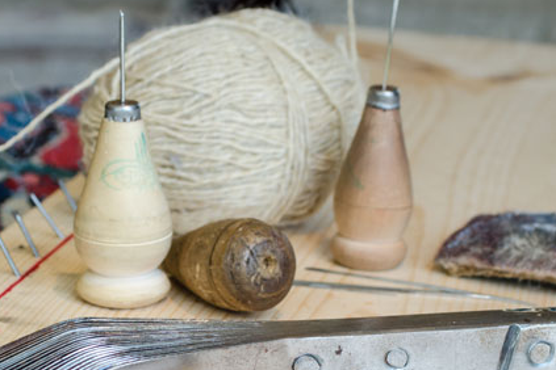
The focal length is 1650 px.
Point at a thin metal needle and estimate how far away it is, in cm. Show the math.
Position in the image: (417, 284)
Endpoints: (306, 268), (532, 305)
Size in pixels = √((532 − 306)² + (305 − 268)²) = 229 px
Physical size ≈ 9.1 cm
Distance from the camera = focal length × physical size / size in pixels = 1650 × 9.1 / 229 = 65.6 cm
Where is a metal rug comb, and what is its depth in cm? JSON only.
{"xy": [264, 365], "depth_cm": 56.3}
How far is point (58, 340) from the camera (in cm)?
55.9
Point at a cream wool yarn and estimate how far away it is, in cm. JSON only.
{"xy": [230, 116], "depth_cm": 65.9}
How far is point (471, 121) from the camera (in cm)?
86.5
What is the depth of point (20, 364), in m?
0.562
